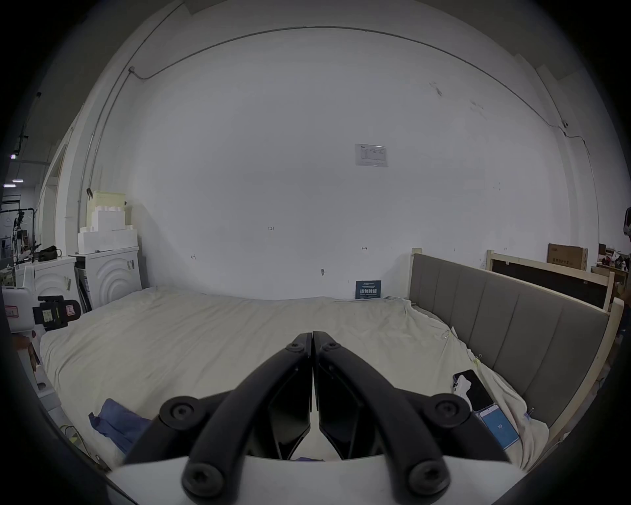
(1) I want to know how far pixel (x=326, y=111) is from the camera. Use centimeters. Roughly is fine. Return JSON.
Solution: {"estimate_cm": 109}
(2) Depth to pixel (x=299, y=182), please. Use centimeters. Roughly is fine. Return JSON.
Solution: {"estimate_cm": 116}
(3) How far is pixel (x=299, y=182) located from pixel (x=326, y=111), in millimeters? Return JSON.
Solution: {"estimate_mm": 595}
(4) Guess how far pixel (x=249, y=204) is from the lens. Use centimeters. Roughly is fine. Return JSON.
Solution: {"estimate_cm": 119}
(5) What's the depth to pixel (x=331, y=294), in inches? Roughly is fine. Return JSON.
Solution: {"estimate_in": 49}
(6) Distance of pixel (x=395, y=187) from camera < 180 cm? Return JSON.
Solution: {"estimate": true}
